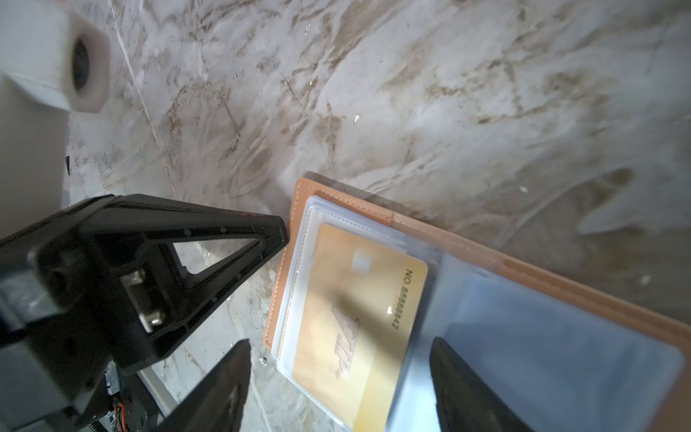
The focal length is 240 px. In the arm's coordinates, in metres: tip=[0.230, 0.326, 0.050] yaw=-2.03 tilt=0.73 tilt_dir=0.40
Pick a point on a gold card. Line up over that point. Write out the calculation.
Gold card: pixel (359, 318)
Spot straight below the gripper: (361, 332)
Offset right in the image: about -0.001 m
Offset up in the image: about 0.006 m
Image right, in the arm's axes = (cos(yaw), sin(yaw)) = (cos(-2.03), sin(-2.03)) = (-0.443, -0.896)
Image up, in the arm's axes = (-sin(yaw), cos(yaw)) = (0.896, -0.443)
Move = offset right * image right + offset up * image up = -0.001 * (-0.443, -0.896) + 0.006 * (0.896, -0.443) = (0.006, -0.002) m
Target = tip + move = (0.230, 0.326) + (0.006, -0.002) = (0.236, 0.324) m
Length of the move = sqrt(0.006^2 + (-0.002)^2) = 0.006 m
Lined up before moving (within 0.02 m)? 0.006 < 0.02, so yes
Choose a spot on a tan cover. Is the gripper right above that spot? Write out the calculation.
Tan cover: pixel (524, 269)
Spot straight below the gripper: (361, 332)
Offset right in the image: about 0.060 m
Offset up in the image: about 0.032 m
Image right, in the arm's axes = (cos(yaw), sin(yaw)) = (cos(-2.03), sin(-2.03)) = (-0.443, -0.896)
Image up, in the arm's axes = (-sin(yaw), cos(yaw)) = (0.896, -0.443)
Move = offset right * image right + offset up * image up = 0.060 * (-0.443, -0.896) + 0.032 * (0.896, -0.443) = (0.002, -0.068) m
Target = tip + move = (0.230, 0.326) + (0.002, -0.068) = (0.232, 0.258) m
Length of the move = sqrt(0.002^2 + (-0.068)^2) = 0.068 m
Lined up (within 0.02 m)? 0.068 >= 0.02, so no
